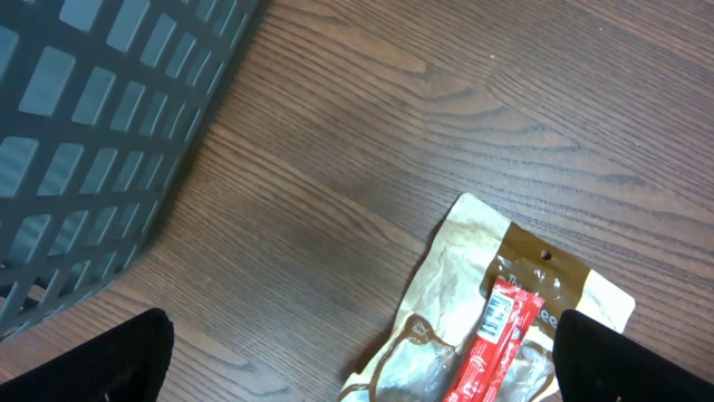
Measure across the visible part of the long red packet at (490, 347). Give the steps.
Physical span ≈ 2.8 cm
Opposite edges: (475, 340), (512, 359)
Span in the image = √((512 - 475)² + (359 - 340)²) = 42 px
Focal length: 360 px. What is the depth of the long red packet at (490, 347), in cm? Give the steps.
Distance from the camera = focal length · physical span / span in the image = 360 · 2.8 / 42 = 24.0 cm
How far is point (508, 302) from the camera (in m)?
0.261
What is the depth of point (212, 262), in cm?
30.4
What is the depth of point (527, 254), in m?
0.274
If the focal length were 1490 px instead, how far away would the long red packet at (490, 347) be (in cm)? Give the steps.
Distance from the camera = focal length · physical span / span in the image = 1490 · 2.8 / 42 = 99.3 cm
